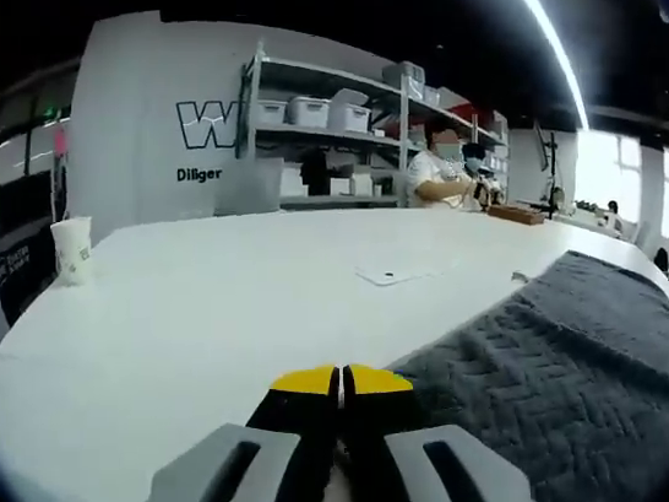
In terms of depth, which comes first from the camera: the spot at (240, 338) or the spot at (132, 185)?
The spot at (240, 338)

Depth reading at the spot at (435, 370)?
12.2 centimeters

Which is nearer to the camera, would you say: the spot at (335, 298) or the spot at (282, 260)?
The spot at (335, 298)

